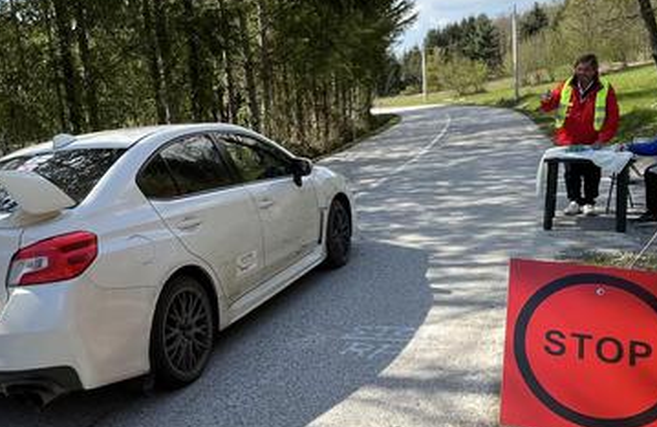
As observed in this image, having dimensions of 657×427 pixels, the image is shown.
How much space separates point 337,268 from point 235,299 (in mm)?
1999

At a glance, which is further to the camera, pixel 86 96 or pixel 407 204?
pixel 86 96

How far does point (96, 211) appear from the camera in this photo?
353 cm

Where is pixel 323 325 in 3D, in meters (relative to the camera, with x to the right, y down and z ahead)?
(-0.05, 0.83, 4.81)

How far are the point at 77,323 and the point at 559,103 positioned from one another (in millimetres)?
6551

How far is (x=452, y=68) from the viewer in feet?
255

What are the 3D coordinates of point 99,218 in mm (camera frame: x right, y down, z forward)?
(-1249, 32, 3508)

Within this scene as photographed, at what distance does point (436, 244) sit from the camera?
7113 millimetres

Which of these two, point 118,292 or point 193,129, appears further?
point 193,129

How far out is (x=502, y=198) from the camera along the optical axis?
31.7 ft

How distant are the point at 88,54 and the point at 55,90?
3.45ft

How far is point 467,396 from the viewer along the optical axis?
3580mm

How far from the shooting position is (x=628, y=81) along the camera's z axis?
3887 cm

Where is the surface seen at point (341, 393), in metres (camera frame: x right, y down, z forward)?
(0.07, 1.03, 3.67)

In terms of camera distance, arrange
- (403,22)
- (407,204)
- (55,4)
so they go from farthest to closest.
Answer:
(403,22) → (55,4) → (407,204)

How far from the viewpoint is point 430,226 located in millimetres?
8090

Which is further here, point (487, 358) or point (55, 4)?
point (55, 4)

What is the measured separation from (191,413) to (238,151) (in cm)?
226

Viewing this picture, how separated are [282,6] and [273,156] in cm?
1476

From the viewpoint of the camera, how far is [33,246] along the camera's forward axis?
3.22m

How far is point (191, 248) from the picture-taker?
4.04 meters

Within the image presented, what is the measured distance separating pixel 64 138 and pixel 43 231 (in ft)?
4.25

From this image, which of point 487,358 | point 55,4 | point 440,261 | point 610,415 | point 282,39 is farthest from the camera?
point 282,39
